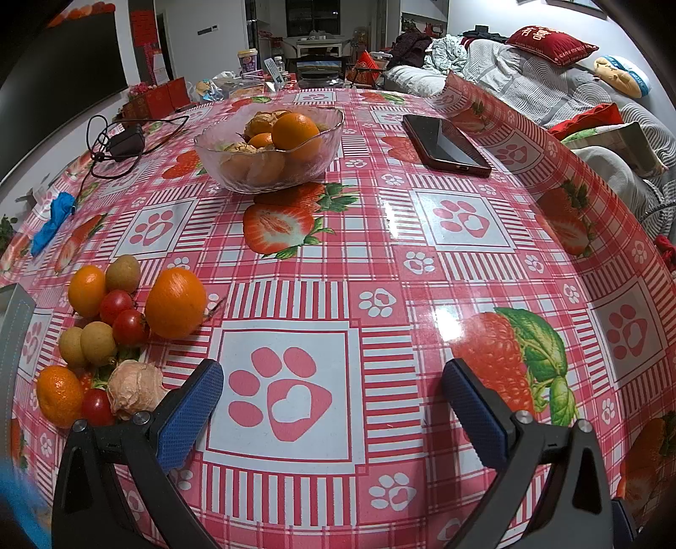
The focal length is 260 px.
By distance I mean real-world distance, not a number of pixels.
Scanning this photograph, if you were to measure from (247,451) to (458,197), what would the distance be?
9.03 inches

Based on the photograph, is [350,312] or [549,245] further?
[549,245]

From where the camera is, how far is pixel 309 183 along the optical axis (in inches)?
7.90

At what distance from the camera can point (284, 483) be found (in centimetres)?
8.4

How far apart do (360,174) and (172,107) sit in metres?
2.745

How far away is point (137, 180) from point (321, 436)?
339 millimetres

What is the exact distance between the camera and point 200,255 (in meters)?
0.157

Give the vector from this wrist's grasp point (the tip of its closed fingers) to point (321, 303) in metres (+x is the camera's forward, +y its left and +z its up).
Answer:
(0.004, 0.005, 0.027)

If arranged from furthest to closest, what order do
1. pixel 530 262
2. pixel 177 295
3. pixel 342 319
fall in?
1. pixel 530 262
2. pixel 342 319
3. pixel 177 295

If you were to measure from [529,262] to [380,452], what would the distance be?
16.5 centimetres

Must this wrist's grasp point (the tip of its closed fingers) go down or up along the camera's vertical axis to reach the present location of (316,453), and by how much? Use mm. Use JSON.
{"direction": "down", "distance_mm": 34}

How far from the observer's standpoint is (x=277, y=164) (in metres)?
0.160

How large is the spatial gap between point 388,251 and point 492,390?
0.337 ft

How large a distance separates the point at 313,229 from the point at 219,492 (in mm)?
158

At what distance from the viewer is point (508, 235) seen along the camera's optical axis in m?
0.167

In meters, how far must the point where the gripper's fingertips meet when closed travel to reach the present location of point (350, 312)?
0.025

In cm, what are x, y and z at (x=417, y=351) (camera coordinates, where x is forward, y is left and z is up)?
(11.8, -4.2, -3.0)

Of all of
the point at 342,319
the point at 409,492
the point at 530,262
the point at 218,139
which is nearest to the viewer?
the point at 409,492

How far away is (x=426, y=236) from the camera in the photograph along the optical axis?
16.5 centimetres

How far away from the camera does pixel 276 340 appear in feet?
0.402

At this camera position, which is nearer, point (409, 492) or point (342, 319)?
point (409, 492)

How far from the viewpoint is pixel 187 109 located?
578 millimetres

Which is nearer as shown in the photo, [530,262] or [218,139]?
[530,262]

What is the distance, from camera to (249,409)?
102 millimetres

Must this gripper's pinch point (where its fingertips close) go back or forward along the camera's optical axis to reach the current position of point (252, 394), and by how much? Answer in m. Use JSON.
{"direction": "back", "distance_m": 0.024}

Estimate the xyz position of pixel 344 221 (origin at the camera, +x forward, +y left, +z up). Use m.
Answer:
(0.173, -0.009, 0.046)

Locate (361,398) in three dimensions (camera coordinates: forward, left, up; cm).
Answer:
(10.6, -1.3, -4.8)
